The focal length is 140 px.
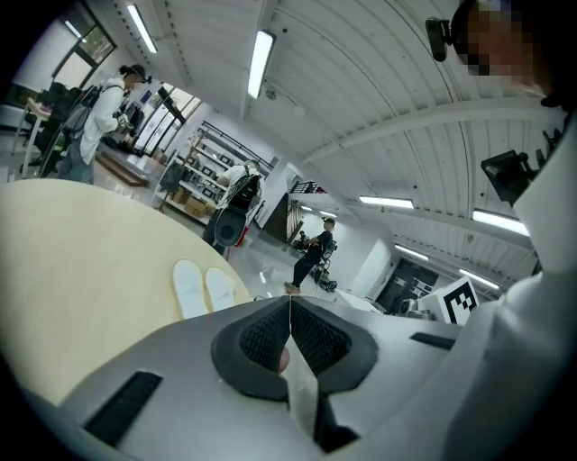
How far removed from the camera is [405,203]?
1.933 metres

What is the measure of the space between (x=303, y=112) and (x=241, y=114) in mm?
1919

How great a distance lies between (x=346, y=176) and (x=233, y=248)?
3.216 metres

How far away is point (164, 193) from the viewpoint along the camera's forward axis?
2.384 metres

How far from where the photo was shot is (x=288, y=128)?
8.815 feet

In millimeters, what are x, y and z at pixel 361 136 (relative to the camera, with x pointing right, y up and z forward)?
(1061, 1387, 1634)

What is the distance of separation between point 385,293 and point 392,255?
1.810m

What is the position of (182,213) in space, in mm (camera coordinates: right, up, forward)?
(-2416, 373, 2601)

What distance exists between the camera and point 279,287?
2.400 meters

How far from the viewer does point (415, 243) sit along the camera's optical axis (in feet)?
12.036

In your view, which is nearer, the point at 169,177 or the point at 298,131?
the point at 169,177

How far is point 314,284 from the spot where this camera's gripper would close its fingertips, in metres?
4.091

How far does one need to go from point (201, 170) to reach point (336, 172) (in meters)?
3.237

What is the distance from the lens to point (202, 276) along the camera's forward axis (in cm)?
40.8

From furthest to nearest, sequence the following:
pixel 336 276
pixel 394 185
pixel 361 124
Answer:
pixel 336 276, pixel 394 185, pixel 361 124

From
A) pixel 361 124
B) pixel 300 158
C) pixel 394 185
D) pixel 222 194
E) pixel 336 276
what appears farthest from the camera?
pixel 336 276

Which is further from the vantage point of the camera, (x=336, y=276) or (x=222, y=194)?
(x=336, y=276)

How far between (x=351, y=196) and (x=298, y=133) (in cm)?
249.1

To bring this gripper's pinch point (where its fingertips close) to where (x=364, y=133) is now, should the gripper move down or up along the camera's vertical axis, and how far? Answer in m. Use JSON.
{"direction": "up", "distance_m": 1.465}

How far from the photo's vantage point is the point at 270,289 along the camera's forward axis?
7.146ft

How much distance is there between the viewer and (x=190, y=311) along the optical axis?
0.851 feet

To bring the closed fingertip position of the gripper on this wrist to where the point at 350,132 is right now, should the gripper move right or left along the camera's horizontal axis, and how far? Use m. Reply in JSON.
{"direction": "right", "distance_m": 1.002}

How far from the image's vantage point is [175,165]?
163.6 centimetres

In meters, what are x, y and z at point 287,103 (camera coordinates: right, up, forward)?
(-0.049, 2.312, 1.956)

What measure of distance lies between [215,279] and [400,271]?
717.4cm

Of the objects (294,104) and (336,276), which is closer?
(294,104)

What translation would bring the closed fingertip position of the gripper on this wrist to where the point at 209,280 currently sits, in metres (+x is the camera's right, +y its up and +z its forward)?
(-0.282, -0.119, 0.301)
